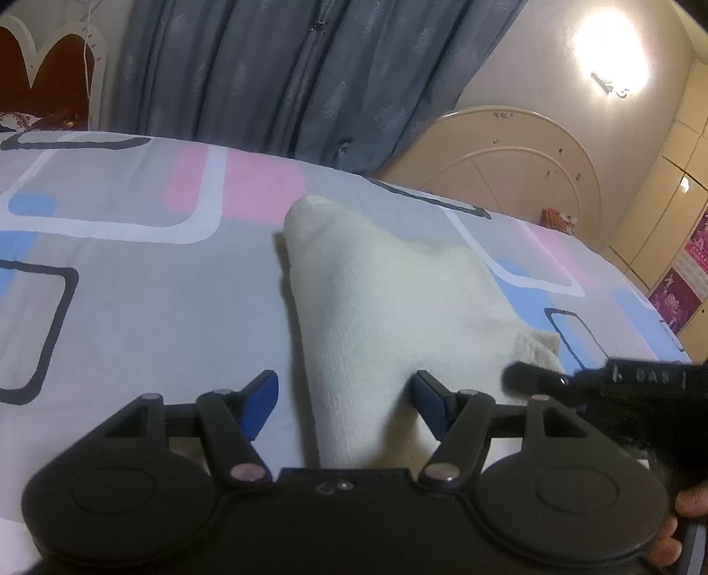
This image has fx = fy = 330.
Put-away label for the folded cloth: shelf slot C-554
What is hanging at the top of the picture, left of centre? It is a grey-blue curtain.
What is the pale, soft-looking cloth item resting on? A bed with a patterned sheet
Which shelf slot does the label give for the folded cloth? The label gives shelf slot C-554.
Next, the distance between the point at 264,198 and the cream garment at 390,319. In cm, please. Tell me briefly. Roughly 21 cm in a straight line.
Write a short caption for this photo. Gripper reaching for white cloth on a bed
How much more remote from the camera is the point at 486,170 than the patterned bed at 133,310 in cm? Answer in a sentence. It's 125 cm farther away.
